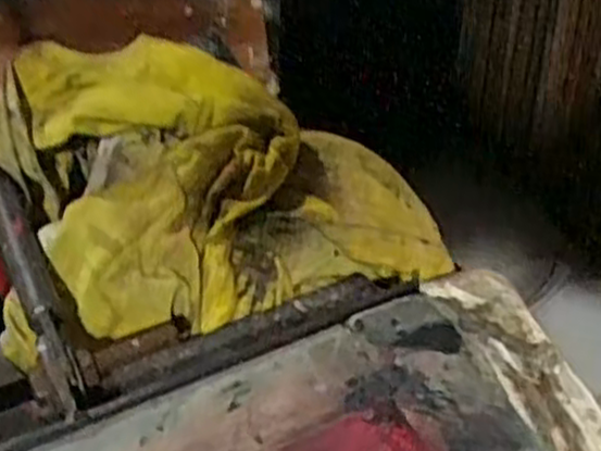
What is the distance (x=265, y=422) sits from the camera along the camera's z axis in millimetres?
293

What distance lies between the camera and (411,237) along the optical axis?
1.325ft

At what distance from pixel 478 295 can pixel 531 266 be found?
3.005ft

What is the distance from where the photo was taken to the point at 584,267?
1.291 metres

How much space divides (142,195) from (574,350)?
1035 mm

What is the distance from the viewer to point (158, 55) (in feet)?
1.369

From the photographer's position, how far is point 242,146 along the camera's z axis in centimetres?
39.0

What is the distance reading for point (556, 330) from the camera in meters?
1.275

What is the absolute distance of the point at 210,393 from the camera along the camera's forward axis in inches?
11.81

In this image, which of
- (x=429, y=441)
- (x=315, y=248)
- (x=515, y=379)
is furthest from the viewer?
(x=315, y=248)

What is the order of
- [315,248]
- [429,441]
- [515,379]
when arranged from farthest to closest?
[315,248] → [515,379] → [429,441]

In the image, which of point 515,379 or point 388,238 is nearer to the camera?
point 515,379

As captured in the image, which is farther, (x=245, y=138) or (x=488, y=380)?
(x=245, y=138)

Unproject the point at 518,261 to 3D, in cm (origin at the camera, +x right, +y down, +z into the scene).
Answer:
(32.7, 5.4, 125.7)

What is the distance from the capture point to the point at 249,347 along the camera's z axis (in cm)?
35.2

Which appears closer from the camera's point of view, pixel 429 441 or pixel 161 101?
pixel 429 441

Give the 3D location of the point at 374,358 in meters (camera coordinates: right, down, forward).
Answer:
(0.027, 0.049, 0.312)

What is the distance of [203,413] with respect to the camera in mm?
296

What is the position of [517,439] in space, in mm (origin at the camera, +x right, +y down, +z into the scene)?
(76, 75, 292)

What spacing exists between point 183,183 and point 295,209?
0.170ft

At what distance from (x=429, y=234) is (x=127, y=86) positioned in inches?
6.22

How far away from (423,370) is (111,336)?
0.438 feet

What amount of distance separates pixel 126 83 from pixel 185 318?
0.110m
